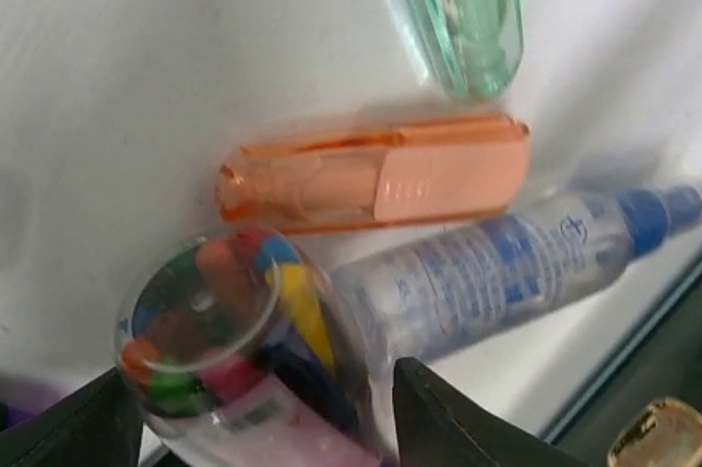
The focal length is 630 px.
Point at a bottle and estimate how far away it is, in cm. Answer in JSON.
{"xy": [434, 296], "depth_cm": 15.9}
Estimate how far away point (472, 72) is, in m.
0.143
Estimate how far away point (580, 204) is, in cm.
18.5
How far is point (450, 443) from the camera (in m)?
0.096
